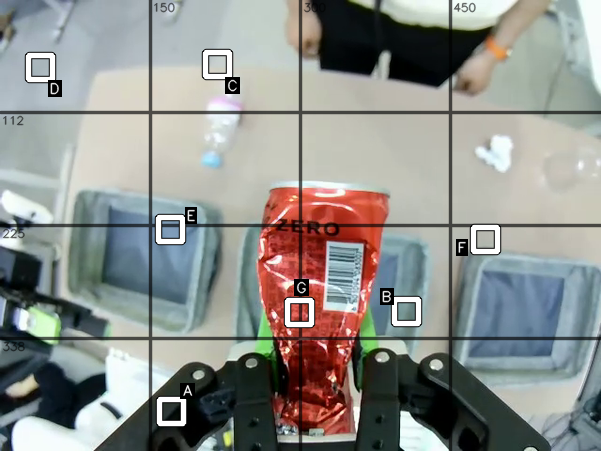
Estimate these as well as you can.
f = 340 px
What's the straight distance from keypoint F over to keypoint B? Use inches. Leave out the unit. 7.6
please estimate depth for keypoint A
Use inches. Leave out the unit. 3.4
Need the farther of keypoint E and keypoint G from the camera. keypoint E
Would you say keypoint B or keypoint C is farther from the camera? keypoint C
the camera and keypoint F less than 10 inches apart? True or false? False
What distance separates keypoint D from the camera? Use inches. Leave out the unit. 69.7
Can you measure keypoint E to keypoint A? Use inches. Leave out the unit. 22.2
